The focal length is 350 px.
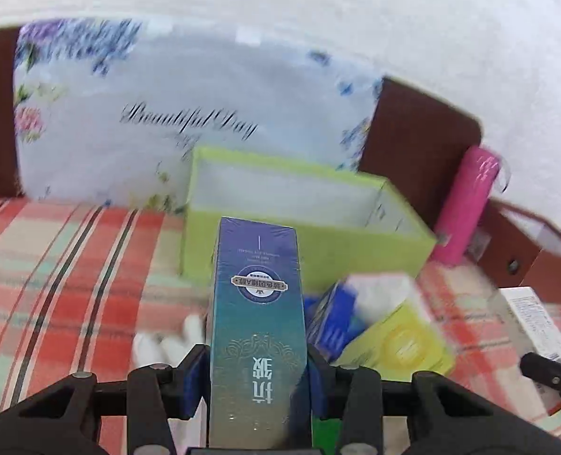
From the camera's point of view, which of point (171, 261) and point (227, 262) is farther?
point (171, 261)

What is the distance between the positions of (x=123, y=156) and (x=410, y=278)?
387 millimetres

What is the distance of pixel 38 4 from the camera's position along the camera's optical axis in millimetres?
307

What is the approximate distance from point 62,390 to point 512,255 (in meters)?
0.603

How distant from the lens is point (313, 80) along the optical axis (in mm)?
422

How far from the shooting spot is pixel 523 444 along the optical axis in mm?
50

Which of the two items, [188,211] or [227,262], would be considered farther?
[188,211]

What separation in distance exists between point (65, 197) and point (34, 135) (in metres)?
0.104

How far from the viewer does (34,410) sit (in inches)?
2.51

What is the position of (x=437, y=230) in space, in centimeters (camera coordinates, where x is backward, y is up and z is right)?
(-52.6, 0.0, 25.3)

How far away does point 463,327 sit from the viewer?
1.332 feet

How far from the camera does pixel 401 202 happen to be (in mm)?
456

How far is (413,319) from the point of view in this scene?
0.247 m

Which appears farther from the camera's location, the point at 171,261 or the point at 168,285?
the point at 171,261

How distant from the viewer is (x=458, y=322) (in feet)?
1.350

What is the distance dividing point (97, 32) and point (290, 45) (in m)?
0.237

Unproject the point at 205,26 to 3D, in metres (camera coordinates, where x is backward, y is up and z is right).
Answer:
(-0.373, 0.249, -0.086)

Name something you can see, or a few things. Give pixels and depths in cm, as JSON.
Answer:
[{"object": "pink bottle", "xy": [467, 207], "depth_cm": 49.1}, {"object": "small blue carton", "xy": [330, 319], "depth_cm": 20.3}, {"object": "brown box", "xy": [543, 258], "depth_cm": 43.4}, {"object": "open green box", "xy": [306, 210], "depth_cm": 50.8}, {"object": "tall blue box", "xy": [256, 338], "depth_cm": 13.0}, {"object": "yellow box", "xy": [401, 343], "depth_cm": 24.0}]
